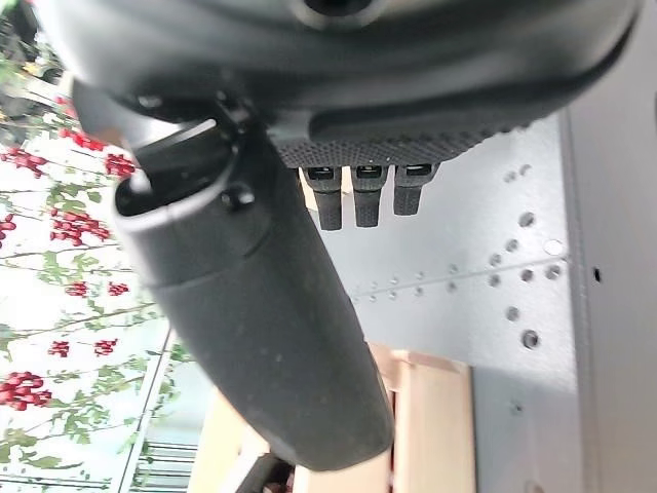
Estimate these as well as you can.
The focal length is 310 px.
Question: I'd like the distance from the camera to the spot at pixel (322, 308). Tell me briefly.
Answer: I'd say 6.8cm.

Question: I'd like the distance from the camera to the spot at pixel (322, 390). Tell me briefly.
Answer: I'd say 7.3cm.

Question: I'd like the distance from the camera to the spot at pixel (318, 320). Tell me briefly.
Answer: I'd say 6.7cm.

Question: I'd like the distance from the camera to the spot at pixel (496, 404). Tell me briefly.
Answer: I'd say 22.8cm.

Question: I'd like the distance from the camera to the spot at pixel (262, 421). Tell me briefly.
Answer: I'd say 7.4cm.

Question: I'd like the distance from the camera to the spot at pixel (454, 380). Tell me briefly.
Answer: I'd say 23.7cm.

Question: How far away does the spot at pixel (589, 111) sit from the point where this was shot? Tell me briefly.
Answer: Around 24.9cm.

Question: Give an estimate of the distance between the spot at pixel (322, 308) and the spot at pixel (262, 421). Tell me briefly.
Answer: roughly 3.2cm

